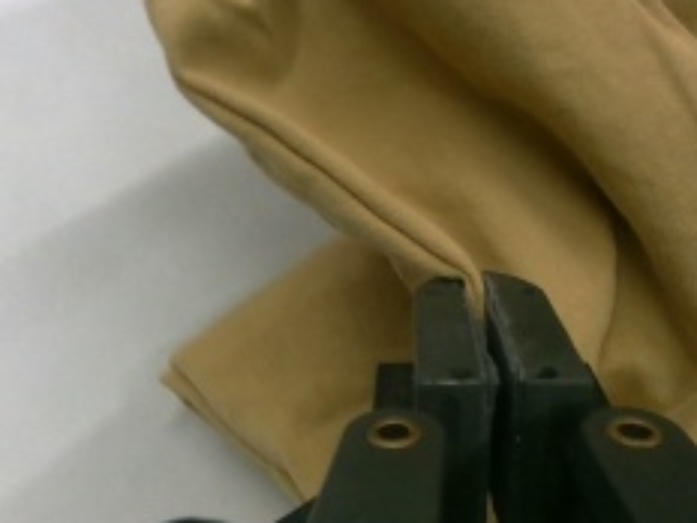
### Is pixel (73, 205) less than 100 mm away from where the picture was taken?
no

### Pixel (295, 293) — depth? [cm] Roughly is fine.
18

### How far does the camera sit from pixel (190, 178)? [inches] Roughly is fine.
8

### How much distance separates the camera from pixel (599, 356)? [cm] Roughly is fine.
11

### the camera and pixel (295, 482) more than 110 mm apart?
yes

